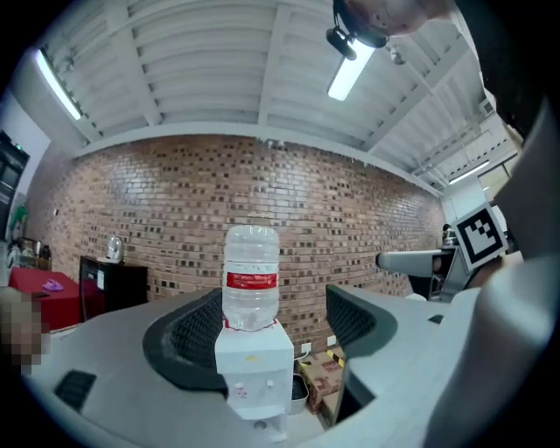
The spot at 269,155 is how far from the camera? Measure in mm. About 1284 mm.
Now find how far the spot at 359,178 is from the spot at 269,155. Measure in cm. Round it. About 116 cm.
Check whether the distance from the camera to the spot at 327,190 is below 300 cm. Yes.
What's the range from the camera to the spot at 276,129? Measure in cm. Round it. About 141 cm.
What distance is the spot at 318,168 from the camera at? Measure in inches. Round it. About 54 in.
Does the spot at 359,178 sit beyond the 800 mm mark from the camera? Yes.
